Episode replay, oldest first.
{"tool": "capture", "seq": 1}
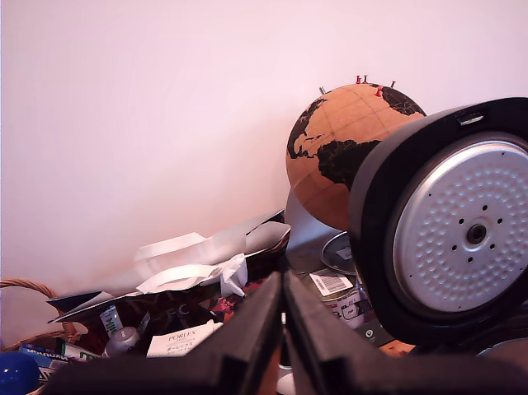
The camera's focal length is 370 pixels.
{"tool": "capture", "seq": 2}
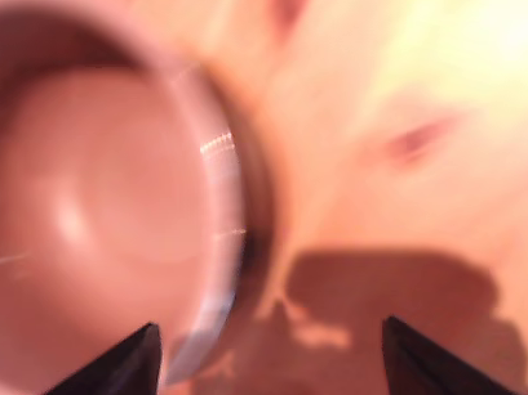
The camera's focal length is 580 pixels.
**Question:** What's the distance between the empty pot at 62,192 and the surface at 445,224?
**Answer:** 7.9 inches.

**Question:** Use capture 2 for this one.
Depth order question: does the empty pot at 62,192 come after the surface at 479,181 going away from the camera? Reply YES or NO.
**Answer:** YES.

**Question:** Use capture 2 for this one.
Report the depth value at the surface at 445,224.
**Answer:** 10.5 inches.

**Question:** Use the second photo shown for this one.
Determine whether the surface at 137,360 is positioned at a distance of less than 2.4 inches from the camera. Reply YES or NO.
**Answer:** NO.

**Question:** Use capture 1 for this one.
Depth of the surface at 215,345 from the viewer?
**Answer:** 3.3 inches.

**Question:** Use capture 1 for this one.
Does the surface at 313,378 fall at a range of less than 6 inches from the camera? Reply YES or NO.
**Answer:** YES.

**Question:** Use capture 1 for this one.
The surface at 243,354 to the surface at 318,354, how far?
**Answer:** 0.6 inches.

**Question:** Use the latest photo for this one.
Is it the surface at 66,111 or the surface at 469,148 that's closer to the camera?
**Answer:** The surface at 469,148.

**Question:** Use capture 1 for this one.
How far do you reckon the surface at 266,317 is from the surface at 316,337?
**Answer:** 0.6 inches.

